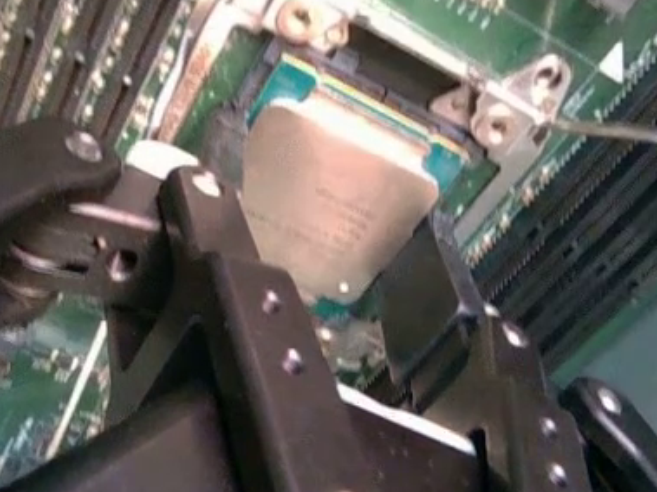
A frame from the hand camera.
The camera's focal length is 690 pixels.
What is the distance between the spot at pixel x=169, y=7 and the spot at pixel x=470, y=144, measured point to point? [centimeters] Somewhere around 6.8 centimeters.
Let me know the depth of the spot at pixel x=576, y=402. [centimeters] 11.7 centimeters, roughly.
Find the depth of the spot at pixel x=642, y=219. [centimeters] Estimated at 16.2 centimeters.
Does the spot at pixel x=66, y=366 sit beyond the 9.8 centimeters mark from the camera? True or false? true
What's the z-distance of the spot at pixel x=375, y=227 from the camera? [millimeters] I'd say 153 millimeters.
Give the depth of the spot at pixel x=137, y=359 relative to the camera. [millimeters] Depth: 102 millimeters.
